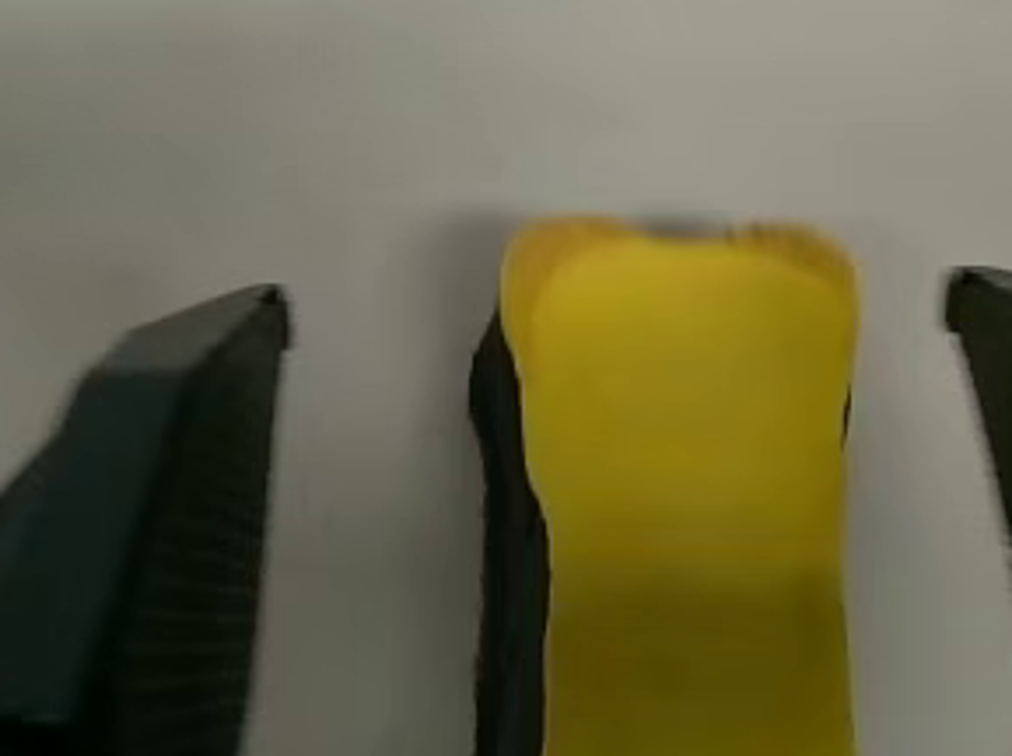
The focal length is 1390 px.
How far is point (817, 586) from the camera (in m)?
0.12
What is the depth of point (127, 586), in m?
0.07
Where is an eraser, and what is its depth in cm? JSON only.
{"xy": [674, 596], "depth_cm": 12.1}
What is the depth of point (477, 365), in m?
0.15
